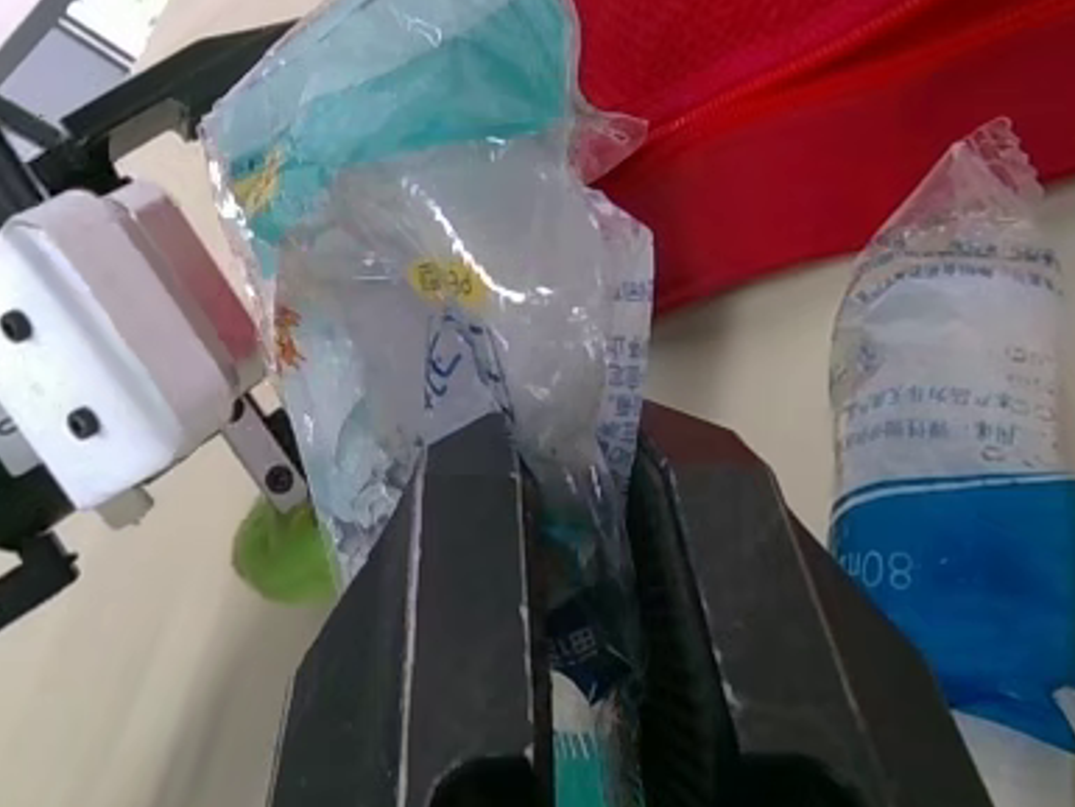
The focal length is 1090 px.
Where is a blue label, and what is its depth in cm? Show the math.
Location: (978, 565)
Edges: (962, 482), (971, 714)
Size in pixels = sqrt((971 - 962)^2 + (714 - 482)^2) = 232 px
Physical size ≈ 3.1 cm
Depth = focal length * physical size / size in pixels = 1090 * 3.1 / 232 = 14.6 cm
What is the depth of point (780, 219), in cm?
21.5
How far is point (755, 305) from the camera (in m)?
0.221
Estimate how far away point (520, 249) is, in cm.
8.9
